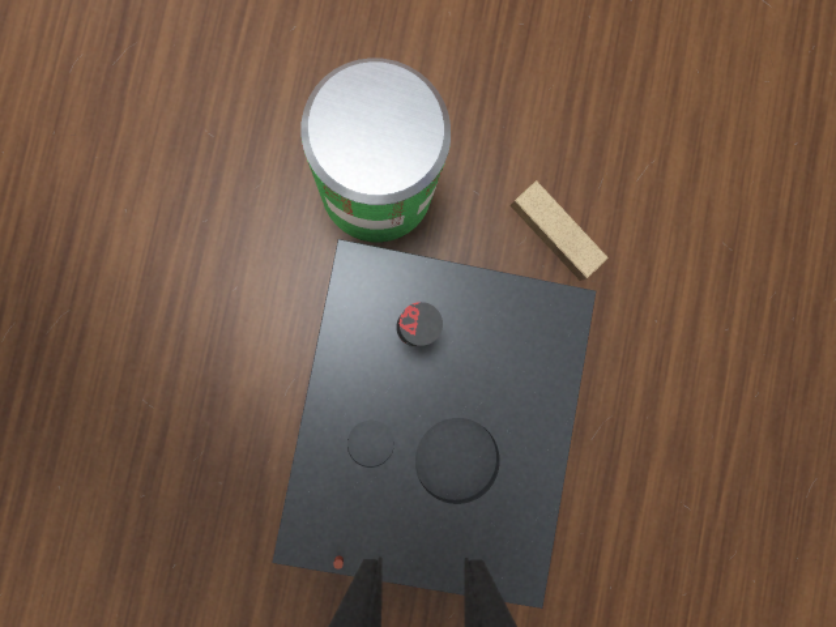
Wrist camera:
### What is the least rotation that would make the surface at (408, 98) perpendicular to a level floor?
Roughly 90°

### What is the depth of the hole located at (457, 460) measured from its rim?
Roughly 1.0 centimeters

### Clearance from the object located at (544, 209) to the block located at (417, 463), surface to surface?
Roughly 1.1 centimeters

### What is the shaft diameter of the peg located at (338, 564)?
Roughly 0.5 centimeters

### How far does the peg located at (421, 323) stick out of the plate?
Roughly 4.8 centimeters

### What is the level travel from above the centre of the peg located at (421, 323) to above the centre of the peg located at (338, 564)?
Roughly 14.2 centimeters

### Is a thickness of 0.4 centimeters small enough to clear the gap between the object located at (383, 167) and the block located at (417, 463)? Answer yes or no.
Yes

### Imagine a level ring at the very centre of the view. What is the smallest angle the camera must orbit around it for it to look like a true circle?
Roughly 5°

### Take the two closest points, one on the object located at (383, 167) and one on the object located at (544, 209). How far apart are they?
Roughly 5.4 centimeters

